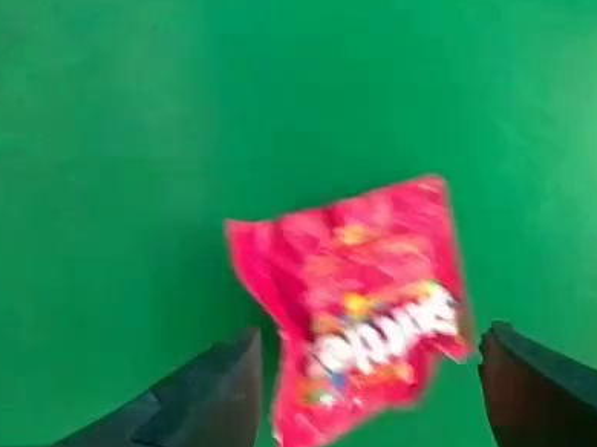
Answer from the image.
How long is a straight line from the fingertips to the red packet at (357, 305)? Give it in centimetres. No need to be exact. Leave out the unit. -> 4
